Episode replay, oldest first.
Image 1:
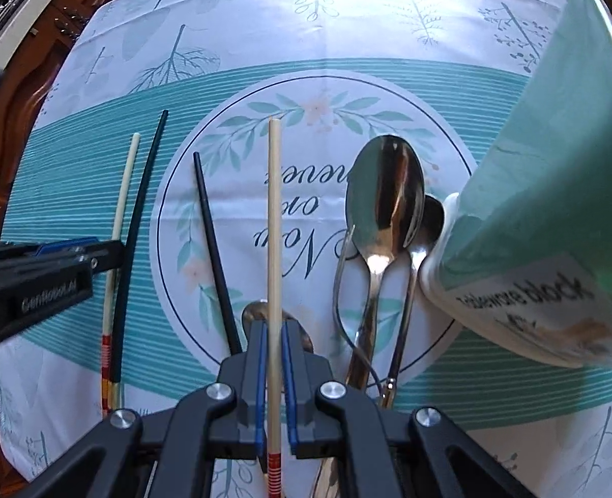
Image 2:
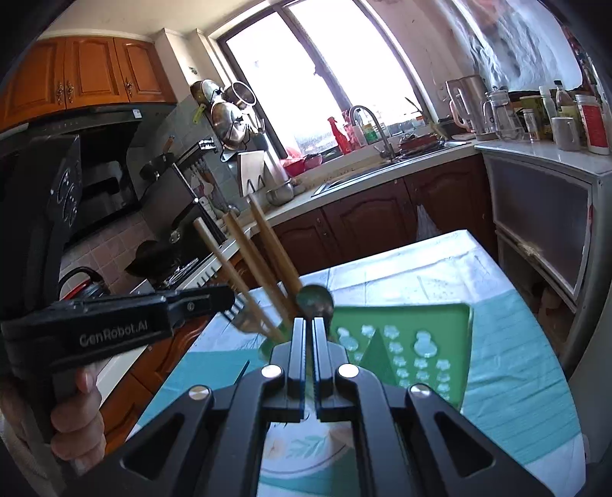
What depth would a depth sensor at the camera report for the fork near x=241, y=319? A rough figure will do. 156 millimetres
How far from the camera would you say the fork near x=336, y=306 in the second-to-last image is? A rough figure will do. 158 millimetres
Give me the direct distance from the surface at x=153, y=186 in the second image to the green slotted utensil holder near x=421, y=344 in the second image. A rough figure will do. 1124 millimetres
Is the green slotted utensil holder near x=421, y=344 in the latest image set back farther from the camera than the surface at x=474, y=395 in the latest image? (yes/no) no
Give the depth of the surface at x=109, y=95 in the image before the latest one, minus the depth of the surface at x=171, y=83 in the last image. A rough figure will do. -591 millimetres
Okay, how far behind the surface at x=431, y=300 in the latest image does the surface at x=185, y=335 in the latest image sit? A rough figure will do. 285 millimetres
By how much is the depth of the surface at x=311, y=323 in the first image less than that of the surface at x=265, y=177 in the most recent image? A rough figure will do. 1074 millimetres
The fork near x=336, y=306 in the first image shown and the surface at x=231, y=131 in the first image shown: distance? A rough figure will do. 128 millimetres
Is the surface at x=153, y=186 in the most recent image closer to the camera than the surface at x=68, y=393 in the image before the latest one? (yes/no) no
